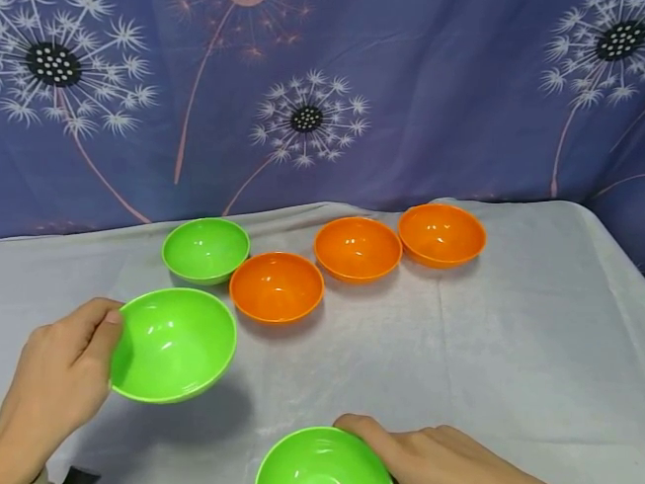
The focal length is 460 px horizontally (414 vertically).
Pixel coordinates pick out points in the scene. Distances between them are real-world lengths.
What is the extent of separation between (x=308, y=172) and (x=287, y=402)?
0.34m

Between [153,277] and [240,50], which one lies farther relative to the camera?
[153,277]

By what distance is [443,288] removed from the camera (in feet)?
2.05

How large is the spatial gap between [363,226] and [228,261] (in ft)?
0.63

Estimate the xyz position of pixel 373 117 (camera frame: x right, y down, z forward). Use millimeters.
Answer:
(63, -171, 586)

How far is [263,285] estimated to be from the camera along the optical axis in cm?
57.0

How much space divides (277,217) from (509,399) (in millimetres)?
396

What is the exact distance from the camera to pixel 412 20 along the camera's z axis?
494 mm

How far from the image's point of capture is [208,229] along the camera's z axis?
60.3 cm

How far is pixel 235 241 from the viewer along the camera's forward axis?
24.39 inches

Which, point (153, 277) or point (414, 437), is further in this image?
point (153, 277)

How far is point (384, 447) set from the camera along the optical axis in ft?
1.17

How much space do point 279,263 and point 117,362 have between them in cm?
24.8

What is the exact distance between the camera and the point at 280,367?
20.92 inches

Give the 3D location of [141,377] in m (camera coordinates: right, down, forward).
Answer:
(-0.160, 0.132, 0.389)

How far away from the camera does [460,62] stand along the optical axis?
557 millimetres

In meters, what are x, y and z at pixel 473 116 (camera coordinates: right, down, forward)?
(0.196, -0.182, 0.626)

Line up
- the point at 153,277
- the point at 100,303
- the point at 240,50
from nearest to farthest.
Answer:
the point at 100,303, the point at 240,50, the point at 153,277

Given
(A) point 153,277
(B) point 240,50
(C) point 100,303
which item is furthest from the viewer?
(A) point 153,277

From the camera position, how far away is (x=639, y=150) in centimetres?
71.2

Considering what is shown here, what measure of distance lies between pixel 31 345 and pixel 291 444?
227mm

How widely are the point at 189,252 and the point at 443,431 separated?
15.09 inches
